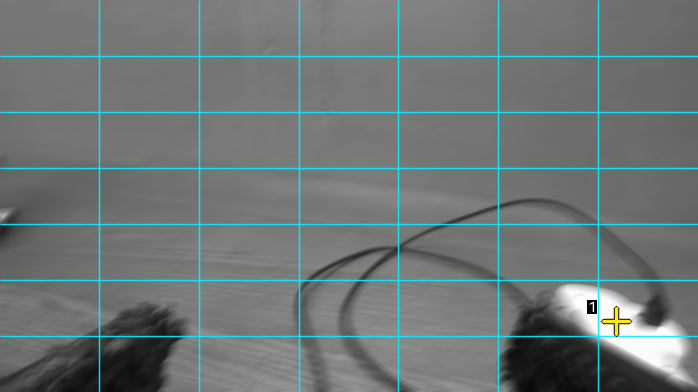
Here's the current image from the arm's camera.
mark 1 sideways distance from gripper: Right: 21.5cm
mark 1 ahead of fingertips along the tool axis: 14.2cm
